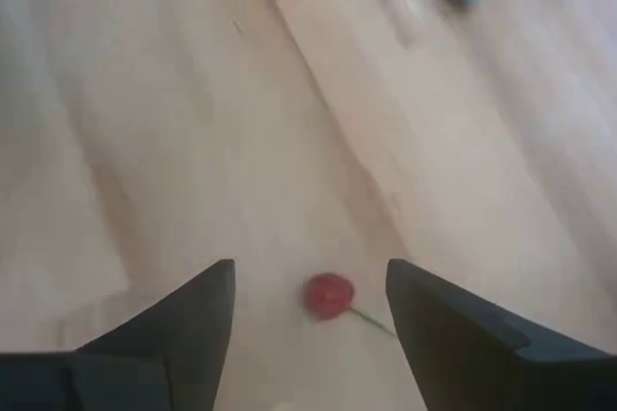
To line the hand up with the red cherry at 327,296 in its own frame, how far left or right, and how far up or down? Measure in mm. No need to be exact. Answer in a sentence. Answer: Shift 11 mm right and 48 mm down.
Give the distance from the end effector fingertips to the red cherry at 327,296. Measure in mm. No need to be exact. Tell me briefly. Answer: Approximately 76 mm.
